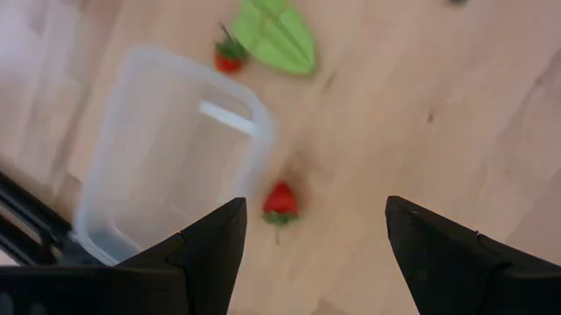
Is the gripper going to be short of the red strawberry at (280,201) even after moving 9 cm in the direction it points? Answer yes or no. Yes.
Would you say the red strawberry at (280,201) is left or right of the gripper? left
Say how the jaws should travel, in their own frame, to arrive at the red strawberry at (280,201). Left by 1.3 cm, then down by 7.5 cm, then forward by 14.7 cm.
